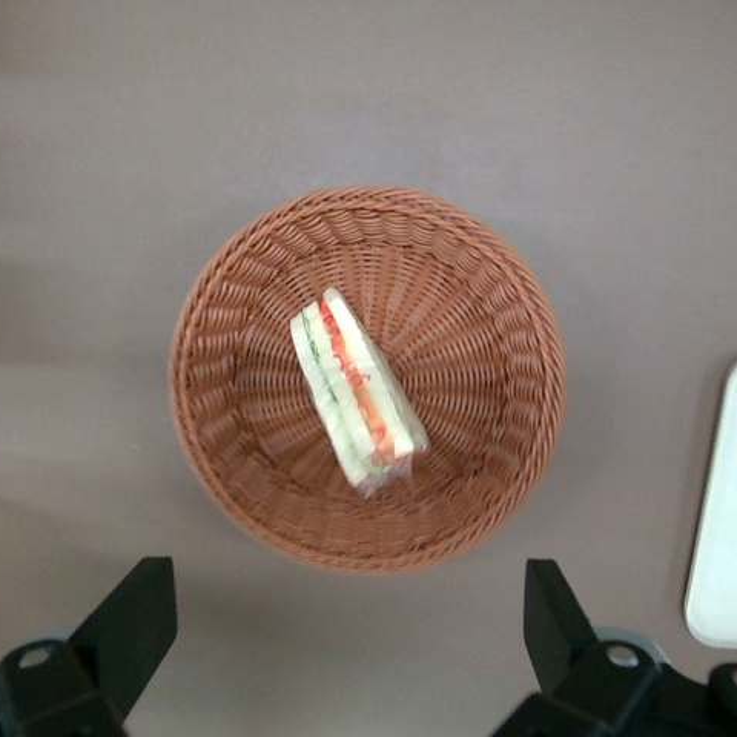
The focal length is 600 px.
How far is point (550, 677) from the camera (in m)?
0.123
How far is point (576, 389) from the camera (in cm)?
49.8
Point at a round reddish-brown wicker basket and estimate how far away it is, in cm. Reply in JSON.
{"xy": [444, 295], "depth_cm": 46.9}
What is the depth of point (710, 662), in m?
0.545
